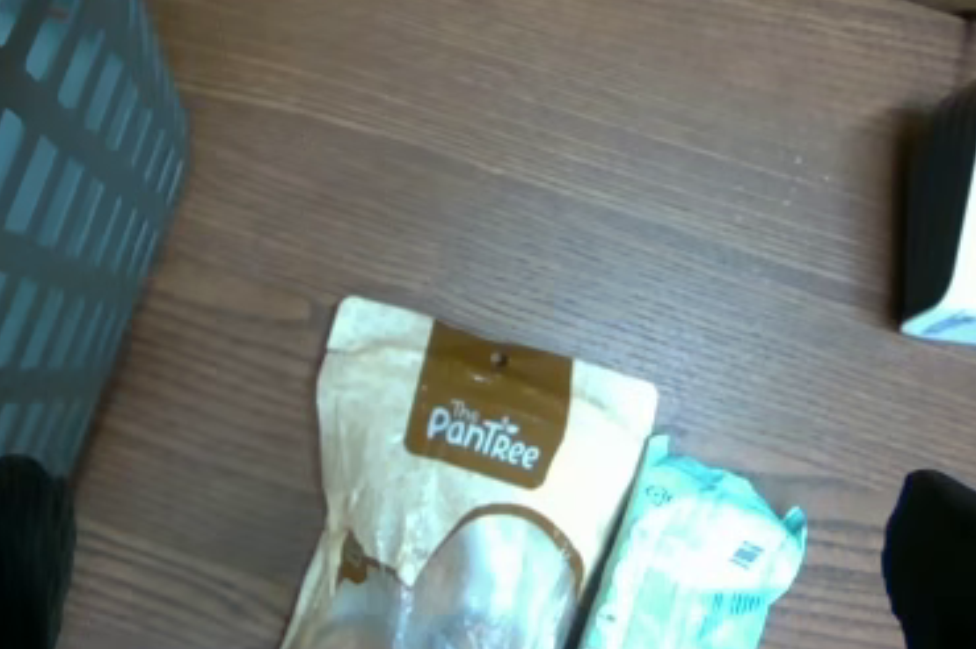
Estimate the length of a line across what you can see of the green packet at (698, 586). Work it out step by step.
Real size ≈ 7.4 cm
Edge pixels: (611, 554), (767, 611)
Apparent size = √((767 − 611)² + (611 − 554)²) = 166 px
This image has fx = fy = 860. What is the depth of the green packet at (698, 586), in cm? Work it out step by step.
Depth = focal length × real size / apparent size = 860 × 7.4 / 166 = 38.3 cm
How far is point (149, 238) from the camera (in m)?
0.370
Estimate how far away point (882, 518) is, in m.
0.403
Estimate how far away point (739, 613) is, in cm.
37.0
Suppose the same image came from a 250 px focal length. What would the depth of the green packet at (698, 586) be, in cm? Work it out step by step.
Depth = focal length × real size / apparent size = 250 × 7.4 / 166 = 11.1 cm
